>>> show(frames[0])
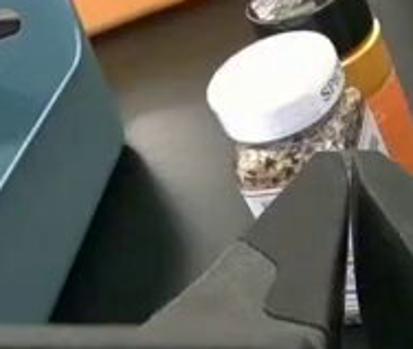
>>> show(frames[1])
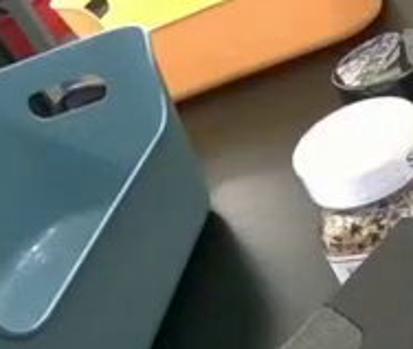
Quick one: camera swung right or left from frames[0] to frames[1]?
Left
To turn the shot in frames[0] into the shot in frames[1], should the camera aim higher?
Yes
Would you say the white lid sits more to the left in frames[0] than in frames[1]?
Yes
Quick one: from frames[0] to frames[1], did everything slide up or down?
Down
